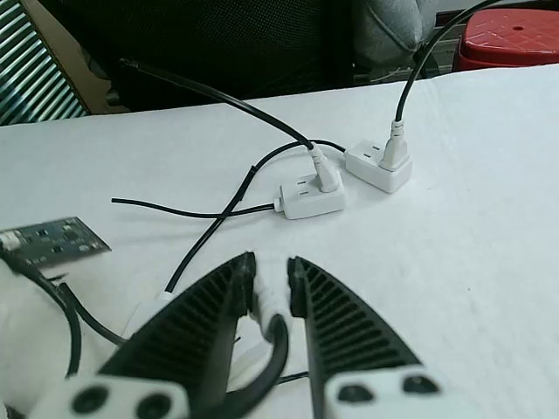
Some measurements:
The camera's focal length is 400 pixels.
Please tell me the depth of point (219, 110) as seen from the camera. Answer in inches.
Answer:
Roughly 17.8 in from the viewpoint.
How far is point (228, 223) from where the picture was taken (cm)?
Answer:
Depth: 32.9 cm.
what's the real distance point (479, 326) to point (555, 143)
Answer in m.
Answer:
That's roughly 0.185 m.
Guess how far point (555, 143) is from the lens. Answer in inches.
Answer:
I'd estimate 12.8 in.
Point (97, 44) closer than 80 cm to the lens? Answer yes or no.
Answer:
yes
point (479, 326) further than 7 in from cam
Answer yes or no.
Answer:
yes
